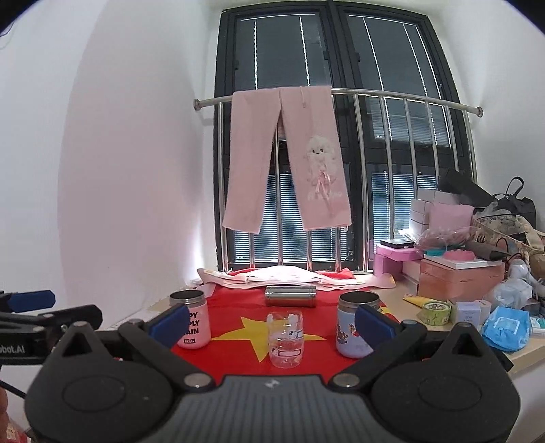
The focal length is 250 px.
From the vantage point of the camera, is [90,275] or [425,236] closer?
[90,275]

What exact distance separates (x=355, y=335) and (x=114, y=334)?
406 mm

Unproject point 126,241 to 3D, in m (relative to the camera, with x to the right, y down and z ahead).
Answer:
(-0.428, -0.011, 0.648)

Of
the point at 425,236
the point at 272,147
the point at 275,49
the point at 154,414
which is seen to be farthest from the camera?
the point at 275,49

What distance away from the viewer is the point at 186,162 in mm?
1049

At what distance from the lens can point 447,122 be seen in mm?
1008

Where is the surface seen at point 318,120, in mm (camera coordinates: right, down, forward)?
(195, -546, 1005)

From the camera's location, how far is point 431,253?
0.671m

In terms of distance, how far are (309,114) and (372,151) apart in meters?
0.354

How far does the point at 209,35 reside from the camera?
1138 millimetres

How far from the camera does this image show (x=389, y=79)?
109.4 centimetres

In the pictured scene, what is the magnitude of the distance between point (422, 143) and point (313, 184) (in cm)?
64.5

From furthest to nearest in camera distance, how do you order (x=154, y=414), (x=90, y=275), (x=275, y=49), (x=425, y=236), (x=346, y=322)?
1. (x=275, y=49)
2. (x=425, y=236)
3. (x=90, y=275)
4. (x=346, y=322)
5. (x=154, y=414)

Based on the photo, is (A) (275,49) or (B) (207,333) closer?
(B) (207,333)

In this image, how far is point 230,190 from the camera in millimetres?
1075

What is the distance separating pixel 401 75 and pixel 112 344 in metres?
1.639

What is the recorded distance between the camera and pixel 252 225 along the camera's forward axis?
1052mm

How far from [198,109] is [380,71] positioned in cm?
103.7

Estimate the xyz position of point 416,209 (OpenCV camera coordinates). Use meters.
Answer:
(0.613, -0.155, 0.960)

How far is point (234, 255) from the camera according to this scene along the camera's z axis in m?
1.250

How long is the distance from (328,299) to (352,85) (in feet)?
3.600

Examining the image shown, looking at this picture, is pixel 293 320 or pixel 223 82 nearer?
pixel 293 320

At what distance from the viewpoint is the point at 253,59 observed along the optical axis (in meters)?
1.174
